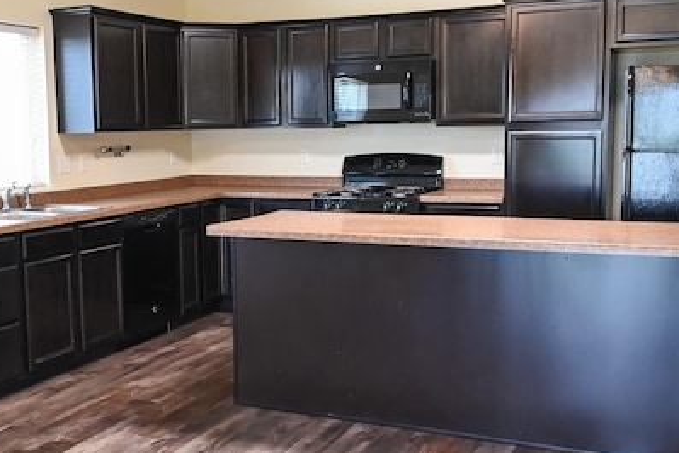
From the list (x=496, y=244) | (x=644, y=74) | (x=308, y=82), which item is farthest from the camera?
(x=308, y=82)

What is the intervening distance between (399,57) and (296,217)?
192 centimetres

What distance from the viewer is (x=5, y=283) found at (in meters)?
4.04

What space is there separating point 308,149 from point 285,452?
3291 mm

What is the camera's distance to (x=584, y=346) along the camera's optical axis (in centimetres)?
343

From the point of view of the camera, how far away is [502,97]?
5.48 m

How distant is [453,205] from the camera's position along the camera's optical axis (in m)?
5.44

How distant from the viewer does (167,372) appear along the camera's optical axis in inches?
182

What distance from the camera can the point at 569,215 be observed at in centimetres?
512

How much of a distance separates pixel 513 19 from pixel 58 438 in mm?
3498

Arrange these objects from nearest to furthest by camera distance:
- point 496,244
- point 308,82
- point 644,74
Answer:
point 496,244, point 644,74, point 308,82

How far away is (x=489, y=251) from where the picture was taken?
3518 mm

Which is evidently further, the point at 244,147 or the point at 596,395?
the point at 244,147

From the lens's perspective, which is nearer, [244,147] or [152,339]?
[152,339]

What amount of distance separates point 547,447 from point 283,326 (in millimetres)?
1259

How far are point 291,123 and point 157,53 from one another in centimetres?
107

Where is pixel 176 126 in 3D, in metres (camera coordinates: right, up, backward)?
(-1.17, 0.71, -5.94)

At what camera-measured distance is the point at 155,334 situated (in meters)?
5.41

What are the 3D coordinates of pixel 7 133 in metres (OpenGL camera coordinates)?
(-2.00, 0.56, -4.92)

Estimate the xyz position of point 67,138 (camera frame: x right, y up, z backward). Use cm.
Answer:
(-175, 56, -528)

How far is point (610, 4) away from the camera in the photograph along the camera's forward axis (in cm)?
497

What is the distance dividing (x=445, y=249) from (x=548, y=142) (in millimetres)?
1827
